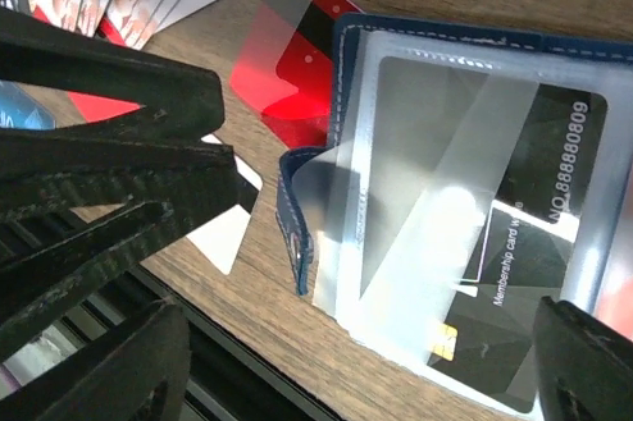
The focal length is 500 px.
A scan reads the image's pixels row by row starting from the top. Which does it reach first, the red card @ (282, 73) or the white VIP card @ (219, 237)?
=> The red card
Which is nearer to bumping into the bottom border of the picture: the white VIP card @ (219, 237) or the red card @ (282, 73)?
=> The white VIP card
